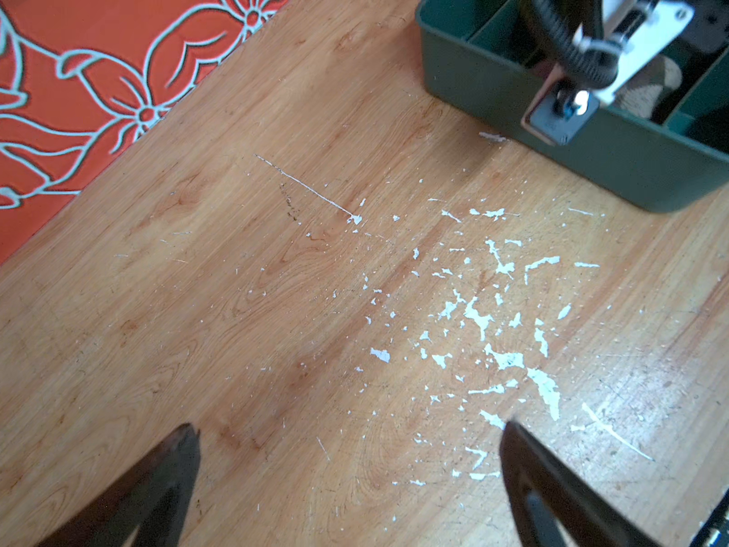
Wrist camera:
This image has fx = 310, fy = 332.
**Question:** What's the camera depth reading for point [290, 99]? Tell me briefly.
**Answer:** Point [290, 99] sits 41.9 cm from the camera.

**Question:** How much extra depth does point [12, 326] have over point [613, 256]? Answer in a sentence.
**Answer:** The difference in camera distance, point [12, 326] minus point [613, 256], is 9.1 cm.

**Question:** How far is point [33, 501] from me, looking through this camera? Tell me briefly.
**Answer:** Point [33, 501] appears at a camera distance of 30.4 cm.

**Question:** Point [613, 256] is how far from point [40, 84]? Tell me briefly.
**Answer:** Point [40, 84] and point [613, 256] are 67.5 cm apart.

